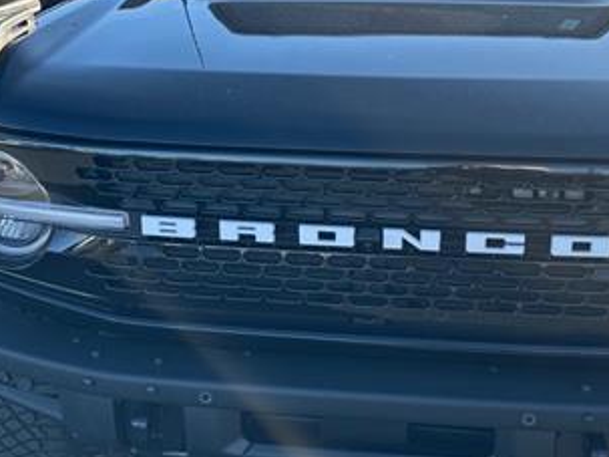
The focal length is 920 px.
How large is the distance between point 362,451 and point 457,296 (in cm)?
38

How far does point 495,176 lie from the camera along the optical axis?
1699 millimetres

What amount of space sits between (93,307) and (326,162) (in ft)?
2.03

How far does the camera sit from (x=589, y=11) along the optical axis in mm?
2231

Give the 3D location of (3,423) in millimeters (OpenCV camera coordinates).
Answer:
(-773, 499, 2432)

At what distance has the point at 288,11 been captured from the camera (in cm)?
227

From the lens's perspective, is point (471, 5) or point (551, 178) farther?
point (471, 5)

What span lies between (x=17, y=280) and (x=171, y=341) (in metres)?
0.37

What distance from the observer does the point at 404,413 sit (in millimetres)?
1786

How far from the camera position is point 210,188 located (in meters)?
1.82

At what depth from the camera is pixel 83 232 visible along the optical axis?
1925 millimetres

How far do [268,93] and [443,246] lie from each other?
45cm

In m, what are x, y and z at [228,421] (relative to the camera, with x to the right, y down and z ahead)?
(-0.15, 0.39, 1.89)

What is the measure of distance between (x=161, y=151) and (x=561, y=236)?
0.79 meters

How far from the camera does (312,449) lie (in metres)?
1.93

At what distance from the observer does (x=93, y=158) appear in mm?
1858

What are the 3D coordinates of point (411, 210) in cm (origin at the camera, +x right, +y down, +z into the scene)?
(20, -4, 176)

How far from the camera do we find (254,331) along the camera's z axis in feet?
6.23

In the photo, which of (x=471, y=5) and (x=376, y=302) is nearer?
(x=376, y=302)

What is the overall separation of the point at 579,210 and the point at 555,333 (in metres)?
0.26

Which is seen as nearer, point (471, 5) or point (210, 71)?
point (210, 71)
